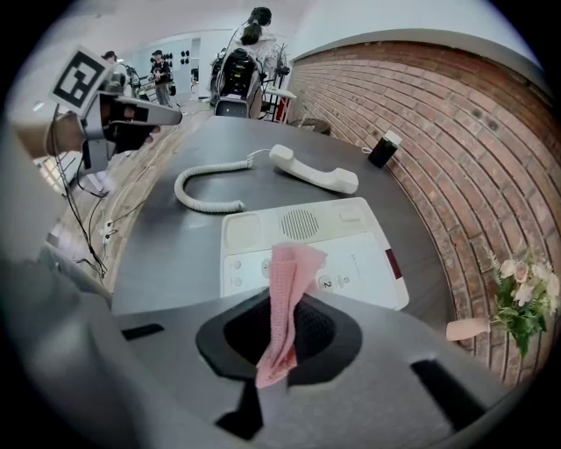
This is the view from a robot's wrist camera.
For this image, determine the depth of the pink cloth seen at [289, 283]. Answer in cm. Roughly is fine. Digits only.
8
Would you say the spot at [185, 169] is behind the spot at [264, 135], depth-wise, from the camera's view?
no
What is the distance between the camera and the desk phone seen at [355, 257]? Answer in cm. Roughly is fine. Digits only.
14
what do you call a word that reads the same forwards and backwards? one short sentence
a word like that is called a palindrome.
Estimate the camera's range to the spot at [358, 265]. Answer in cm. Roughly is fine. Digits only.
13
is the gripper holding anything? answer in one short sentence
yes, it's holding a piece of pink cloth.
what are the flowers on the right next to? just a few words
the brick wall
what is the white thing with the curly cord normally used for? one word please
calling
